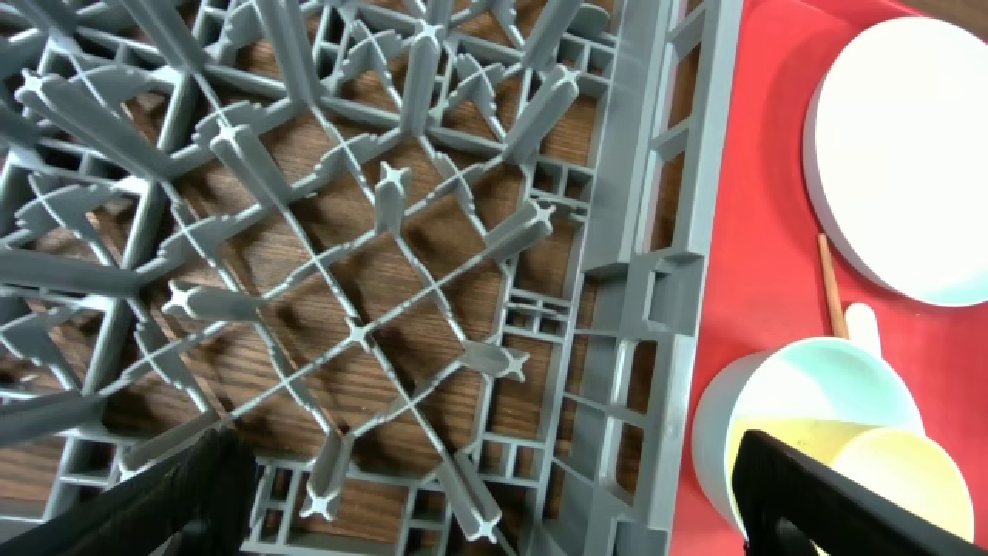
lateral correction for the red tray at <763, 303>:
Right
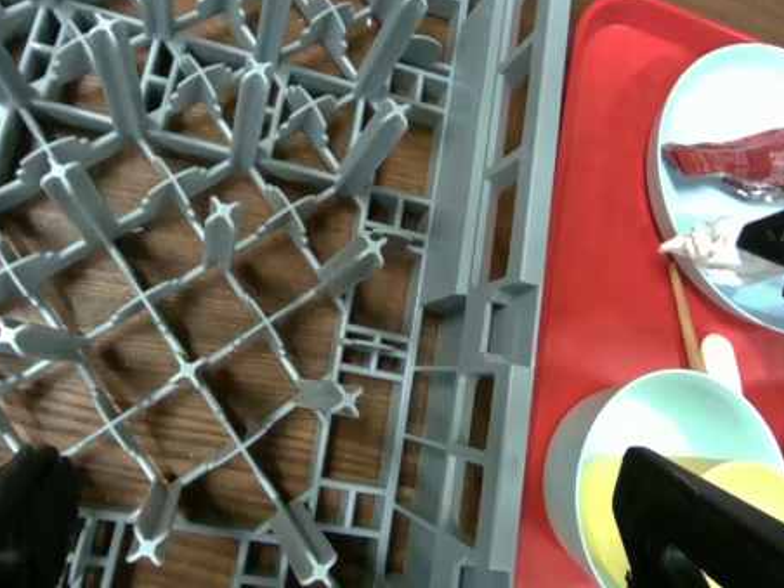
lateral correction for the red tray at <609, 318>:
Right
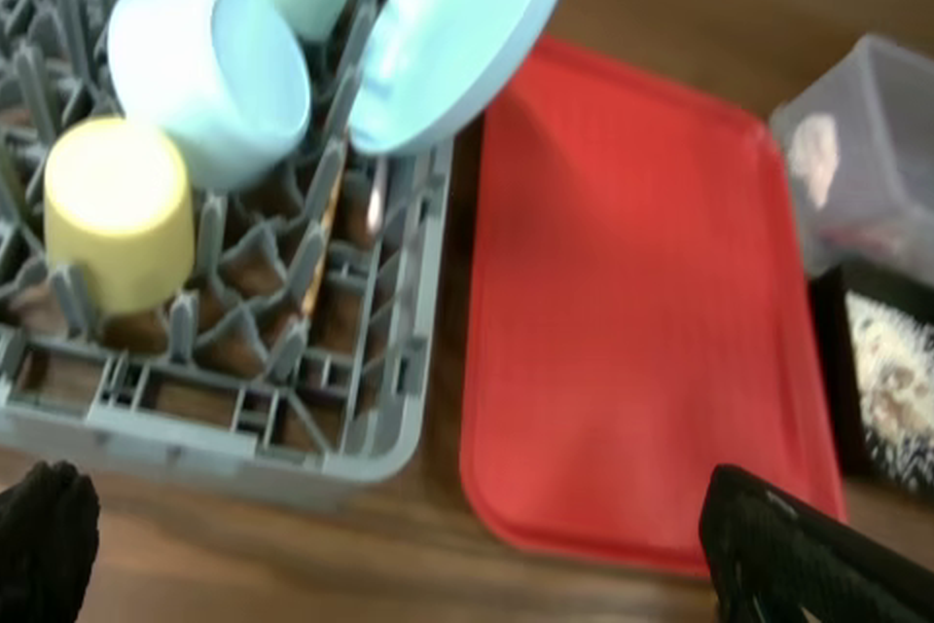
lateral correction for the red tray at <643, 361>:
Right
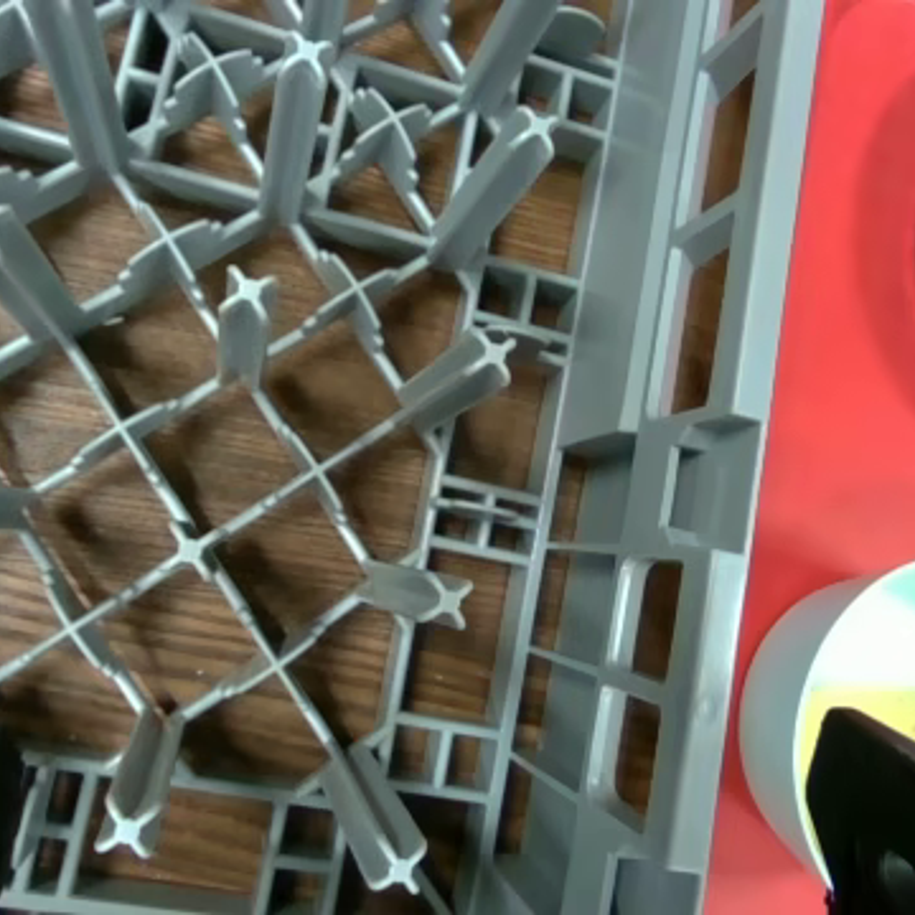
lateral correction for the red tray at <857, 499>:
Right
